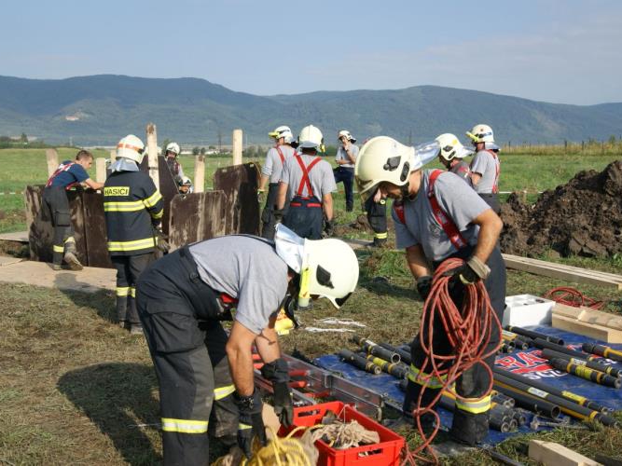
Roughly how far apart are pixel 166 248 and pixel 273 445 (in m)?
4.64

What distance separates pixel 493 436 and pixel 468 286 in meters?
1.27

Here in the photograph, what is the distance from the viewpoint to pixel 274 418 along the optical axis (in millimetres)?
4686

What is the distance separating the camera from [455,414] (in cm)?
473

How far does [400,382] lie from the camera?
598 centimetres

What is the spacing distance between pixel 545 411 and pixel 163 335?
3102mm

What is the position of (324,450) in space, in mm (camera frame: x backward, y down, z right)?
(-3803, 1232, 79)

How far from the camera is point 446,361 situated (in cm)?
471

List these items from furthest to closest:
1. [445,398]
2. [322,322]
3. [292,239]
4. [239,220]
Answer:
[239,220] > [322,322] > [445,398] > [292,239]

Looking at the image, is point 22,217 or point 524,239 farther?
point 22,217

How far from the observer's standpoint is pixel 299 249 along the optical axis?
3636 mm

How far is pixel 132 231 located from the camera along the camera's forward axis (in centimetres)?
734

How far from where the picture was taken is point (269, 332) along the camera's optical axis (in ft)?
13.3

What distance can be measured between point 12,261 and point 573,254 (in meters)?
9.57

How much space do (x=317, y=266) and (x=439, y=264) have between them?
1320mm

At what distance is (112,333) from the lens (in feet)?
24.5

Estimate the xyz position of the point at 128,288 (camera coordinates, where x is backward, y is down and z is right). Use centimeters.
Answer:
(-764, 63, -208)

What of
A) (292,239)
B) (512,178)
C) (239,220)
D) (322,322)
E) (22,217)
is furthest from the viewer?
(512,178)

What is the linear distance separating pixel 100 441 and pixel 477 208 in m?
3.13

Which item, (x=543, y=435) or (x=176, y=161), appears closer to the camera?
(x=543, y=435)

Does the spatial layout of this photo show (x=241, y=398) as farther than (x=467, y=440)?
No

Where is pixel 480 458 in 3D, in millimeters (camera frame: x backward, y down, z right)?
(-4548, 1521, 1146)

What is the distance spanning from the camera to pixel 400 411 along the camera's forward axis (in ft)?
17.6
